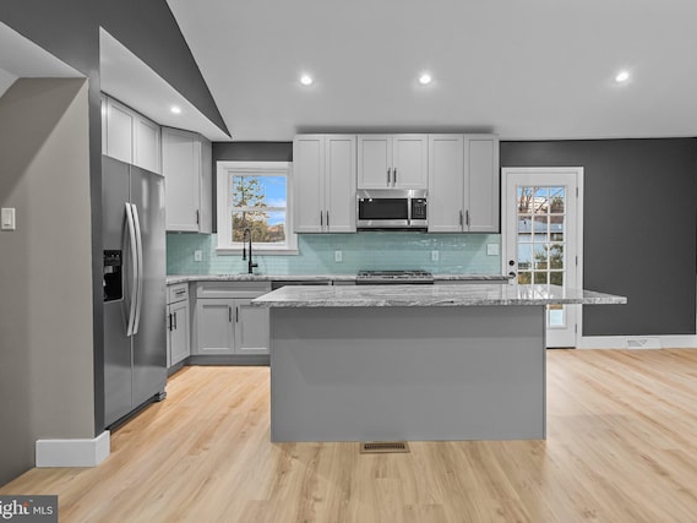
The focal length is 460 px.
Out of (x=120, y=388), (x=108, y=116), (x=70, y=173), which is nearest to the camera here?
(x=70, y=173)

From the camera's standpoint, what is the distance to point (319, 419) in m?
2.79

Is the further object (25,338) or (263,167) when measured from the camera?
(263,167)

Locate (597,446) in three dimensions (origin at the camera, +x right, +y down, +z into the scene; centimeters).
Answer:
(145, 108, 264)

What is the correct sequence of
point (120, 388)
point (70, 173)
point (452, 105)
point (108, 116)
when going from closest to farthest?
point (70, 173) → point (120, 388) → point (108, 116) → point (452, 105)

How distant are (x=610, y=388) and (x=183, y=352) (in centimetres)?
388

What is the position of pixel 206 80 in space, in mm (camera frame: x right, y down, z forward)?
(-1304, -1668, 4296)

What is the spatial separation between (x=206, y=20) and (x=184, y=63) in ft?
1.31

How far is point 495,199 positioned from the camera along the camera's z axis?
4.81 meters

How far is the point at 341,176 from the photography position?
4.87 m

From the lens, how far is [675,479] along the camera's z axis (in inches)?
88.2

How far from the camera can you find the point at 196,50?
394cm

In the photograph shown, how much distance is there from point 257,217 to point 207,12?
7.45 ft

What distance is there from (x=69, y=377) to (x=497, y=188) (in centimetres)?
406

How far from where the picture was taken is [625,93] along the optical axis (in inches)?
174

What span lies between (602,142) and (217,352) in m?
4.83

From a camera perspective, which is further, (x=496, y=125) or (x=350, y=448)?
(x=496, y=125)

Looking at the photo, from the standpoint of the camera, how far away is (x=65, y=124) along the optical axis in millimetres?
2545

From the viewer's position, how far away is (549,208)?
5.21 metres

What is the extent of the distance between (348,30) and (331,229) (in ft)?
6.34

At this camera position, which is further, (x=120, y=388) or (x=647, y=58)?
(x=647, y=58)

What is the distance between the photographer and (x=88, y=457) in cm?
255

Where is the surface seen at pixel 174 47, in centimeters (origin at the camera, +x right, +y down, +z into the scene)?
(-133, -165, 360)
